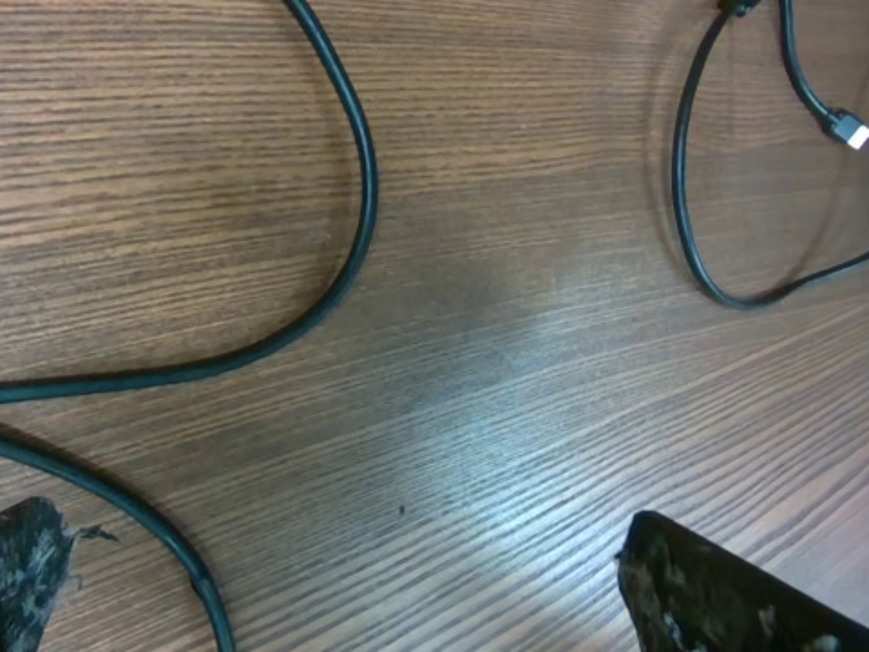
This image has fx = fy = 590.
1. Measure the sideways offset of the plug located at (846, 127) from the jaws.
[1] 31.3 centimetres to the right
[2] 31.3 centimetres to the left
[1] 31.3 centimetres to the right
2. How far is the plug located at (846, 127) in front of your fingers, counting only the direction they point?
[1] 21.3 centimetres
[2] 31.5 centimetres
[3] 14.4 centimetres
[2] 31.5 centimetres
